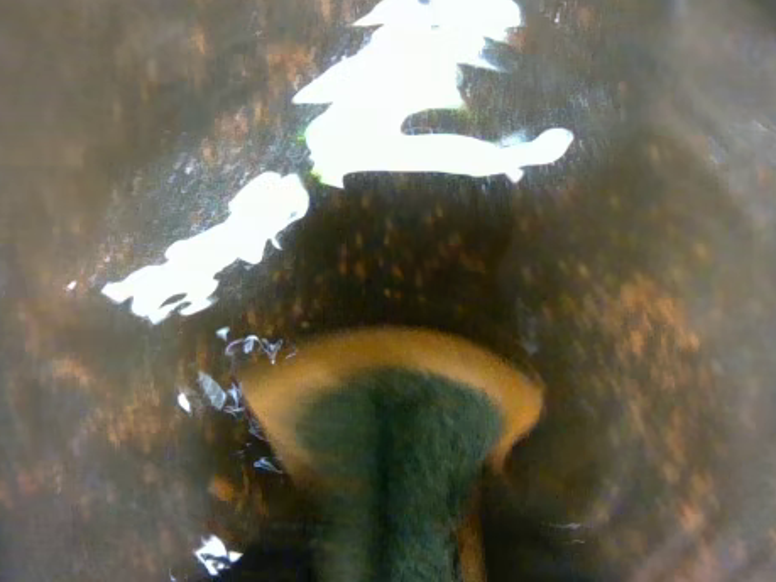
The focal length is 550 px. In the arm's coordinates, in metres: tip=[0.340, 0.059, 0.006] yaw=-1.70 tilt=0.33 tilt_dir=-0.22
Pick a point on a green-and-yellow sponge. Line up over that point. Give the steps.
Green-and-yellow sponge: pixel (396, 439)
Where the gripper would land: (398, 476)
Error right in the picture ≈ -0.001 m
Error up in the picture ≈ 0.014 m
Picture right, in the arm's axes = (cos(yaw), sin(yaw)) = (cos(-1.70), sin(-1.70)) = (-0.129, -0.992)
Picture up, in the arm's axes = (-sin(yaw), cos(yaw)) = (0.992, -0.129)
Move = error right × picture right + error up × picture up = -0.001 × (-0.129, -0.992) + 0.014 × (0.992, -0.129) = (0.014, -0.001) m
New position = tip + move = (0.340, 0.059) + (0.014, -0.001) = (0.354, 0.058) m
Distance to move = √(0.014² + (-0.001)²) = 0.014 m
Lined up already (within 0.02 m)? 0.014 < 0.02, so yes
